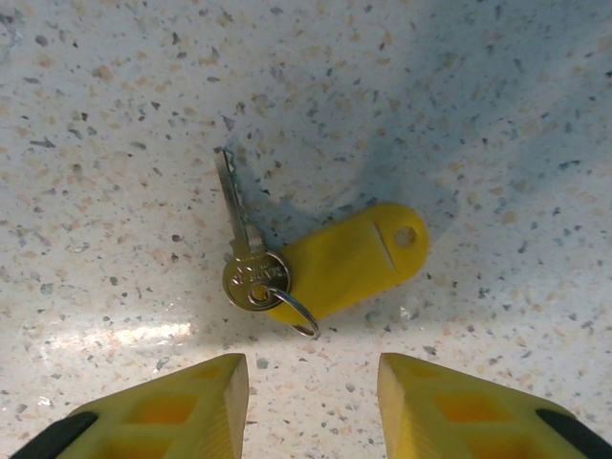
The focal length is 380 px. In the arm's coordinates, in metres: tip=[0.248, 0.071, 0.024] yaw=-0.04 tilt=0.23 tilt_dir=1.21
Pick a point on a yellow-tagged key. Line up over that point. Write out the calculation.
Yellow-tagged key: at (325, 263)
Going straight down, the gripper lands at: (308, 339)
Offset right in the image ≈ 0.005 m
Offset up in the image ≈ 0.024 m
Image right, in the arm's axes = (cos(yaw), sin(yaw)) = (cos(-0.04), sin(-0.04)) = (0.999, -0.040)
Image up, in the arm's axes = (-sin(yaw), cos(yaw)) = (0.040, 0.999)
Move = offset right * image right + offset up * image up = 0.005 * (0.999, -0.040) + 0.024 * (0.040, 0.999) = (0.006, 0.024) m
Target = tip + move = (0.248, 0.071) + (0.006, 0.024) = (0.254, 0.095) m
Length of the move = sqrt(0.006^2 + 0.024^2) = 0.025 m
Lined up before the move (within 0.02 m)? 0.025 >= 0.02, so no
